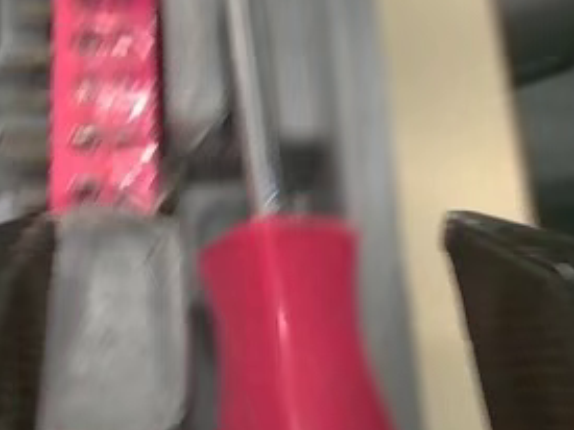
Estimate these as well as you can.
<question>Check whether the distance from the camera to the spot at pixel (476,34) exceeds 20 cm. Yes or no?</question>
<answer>no</answer>
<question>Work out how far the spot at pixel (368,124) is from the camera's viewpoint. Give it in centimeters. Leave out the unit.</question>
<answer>12.9</answer>
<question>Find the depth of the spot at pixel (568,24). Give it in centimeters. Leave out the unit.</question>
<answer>29.2</answer>
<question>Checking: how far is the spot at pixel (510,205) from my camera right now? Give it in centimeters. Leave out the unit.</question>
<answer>14.9</answer>
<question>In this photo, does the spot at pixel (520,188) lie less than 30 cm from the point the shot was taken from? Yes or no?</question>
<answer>yes</answer>
